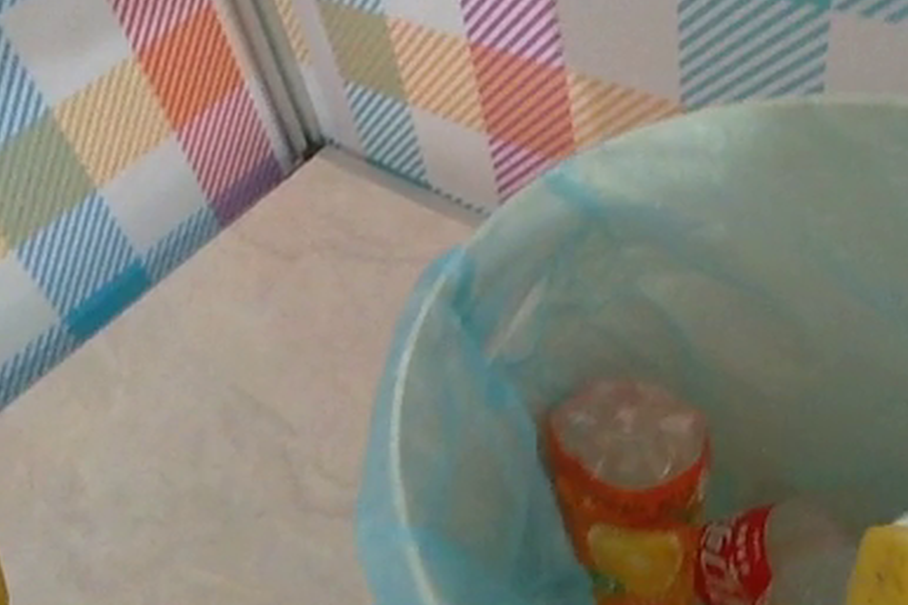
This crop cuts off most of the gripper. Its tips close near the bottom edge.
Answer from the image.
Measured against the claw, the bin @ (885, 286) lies right.
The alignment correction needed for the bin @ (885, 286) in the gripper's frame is 6.9 in to the right and 3.9 in down.
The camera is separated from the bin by 13.7 in.
